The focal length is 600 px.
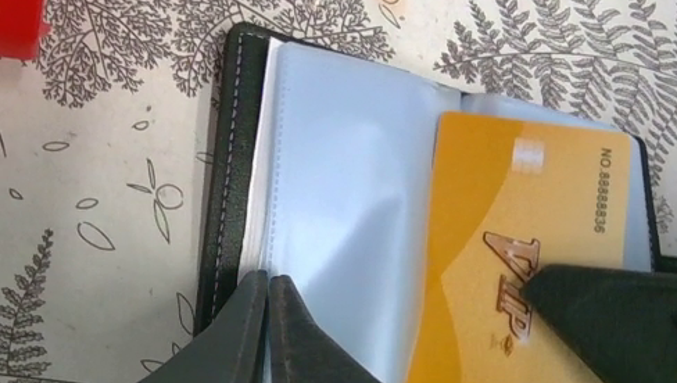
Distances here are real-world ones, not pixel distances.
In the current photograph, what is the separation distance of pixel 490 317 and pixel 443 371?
0.02 m

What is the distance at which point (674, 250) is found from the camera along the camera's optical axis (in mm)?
235

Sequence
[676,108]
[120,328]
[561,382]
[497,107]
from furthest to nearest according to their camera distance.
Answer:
[676,108]
[497,107]
[561,382]
[120,328]

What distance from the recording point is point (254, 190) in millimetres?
153

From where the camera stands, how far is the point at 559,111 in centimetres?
22.1

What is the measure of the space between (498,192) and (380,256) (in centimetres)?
3.8

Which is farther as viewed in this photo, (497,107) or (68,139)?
(497,107)

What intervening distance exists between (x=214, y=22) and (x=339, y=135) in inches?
1.82

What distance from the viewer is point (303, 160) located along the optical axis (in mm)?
159

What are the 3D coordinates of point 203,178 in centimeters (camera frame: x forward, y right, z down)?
(15.2, -3.5, -0.3)

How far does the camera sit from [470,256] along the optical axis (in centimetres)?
17.0

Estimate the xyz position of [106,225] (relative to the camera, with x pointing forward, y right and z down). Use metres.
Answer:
(0.138, -0.056, 0.008)

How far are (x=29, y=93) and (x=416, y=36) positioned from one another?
0.12 meters

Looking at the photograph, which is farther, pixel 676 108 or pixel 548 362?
pixel 676 108

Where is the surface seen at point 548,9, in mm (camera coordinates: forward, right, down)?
(231, 77, -67)

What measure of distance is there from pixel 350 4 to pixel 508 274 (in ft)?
0.30

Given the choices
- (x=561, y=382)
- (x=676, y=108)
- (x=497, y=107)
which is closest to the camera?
(x=561, y=382)

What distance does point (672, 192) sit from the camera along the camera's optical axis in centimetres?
24.2

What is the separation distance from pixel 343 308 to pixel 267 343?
0.05 m

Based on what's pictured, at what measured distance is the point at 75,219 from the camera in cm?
13.5

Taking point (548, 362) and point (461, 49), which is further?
point (461, 49)

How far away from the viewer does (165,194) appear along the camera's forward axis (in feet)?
0.48

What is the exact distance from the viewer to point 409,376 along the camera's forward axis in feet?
0.53
